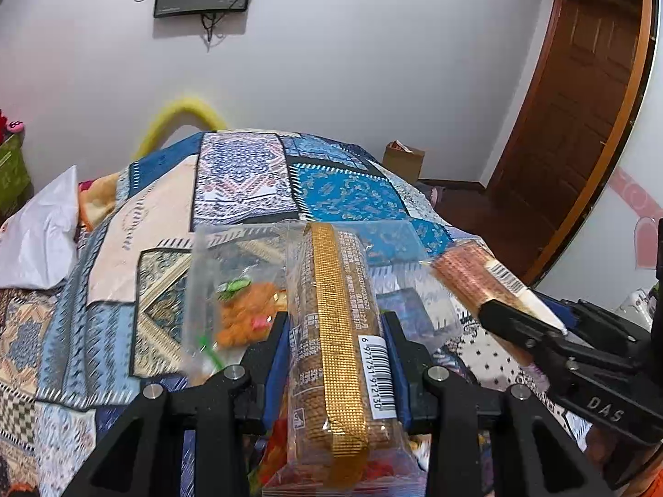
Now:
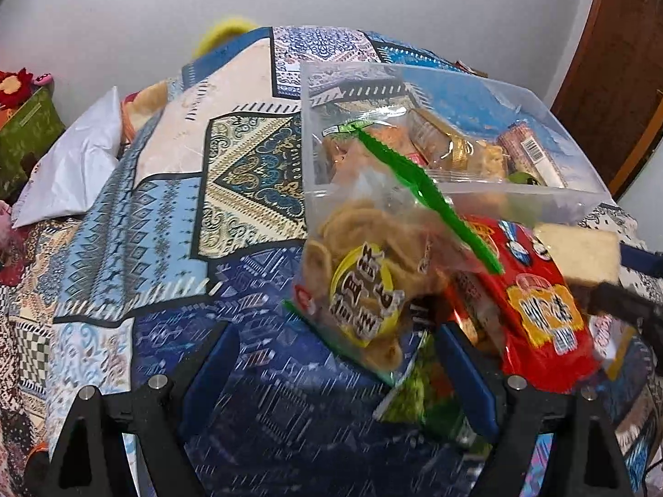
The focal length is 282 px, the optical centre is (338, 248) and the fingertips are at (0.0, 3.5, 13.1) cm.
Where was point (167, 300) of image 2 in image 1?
[116, 404]
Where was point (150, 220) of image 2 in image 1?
[100, 340]
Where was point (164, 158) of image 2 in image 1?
[108, 285]
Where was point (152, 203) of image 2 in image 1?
[101, 325]
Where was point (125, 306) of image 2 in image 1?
[88, 399]
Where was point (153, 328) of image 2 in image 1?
[109, 419]
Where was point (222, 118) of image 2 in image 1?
[150, 252]
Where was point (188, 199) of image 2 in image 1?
[126, 326]
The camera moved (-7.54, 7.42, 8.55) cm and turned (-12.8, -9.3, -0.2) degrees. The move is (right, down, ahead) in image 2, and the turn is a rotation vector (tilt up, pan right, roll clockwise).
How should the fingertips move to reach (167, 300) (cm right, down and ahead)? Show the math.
In image 1: (116, 404)
Lens distortion: too large to triangulate
Depth by eye ≈ 16.7 cm
Right of the camera ≈ -11.9 cm
Down from the camera ≈ 3.6 cm
Offset = (right, down, depth) - fingertips = (-11.9, 3.6, 16.7) - (0.0, 3.5, 13.1) = (-11.9, 0.1, 3.6) cm
Between the fingers? no
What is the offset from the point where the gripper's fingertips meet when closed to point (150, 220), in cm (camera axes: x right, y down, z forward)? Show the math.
In image 1: (100, 340)
Lens distortion: too large to triangulate
Depth by eye ≈ 20.8 cm
Right of the camera ≈ -16.7 cm
Down from the camera ≈ -2.5 cm
Offset = (right, down, depth) - fingertips = (-16.7, -2.5, 20.8) - (0.0, 3.5, 13.1) = (-16.7, -6.0, 7.7) cm
Between the fingers? no
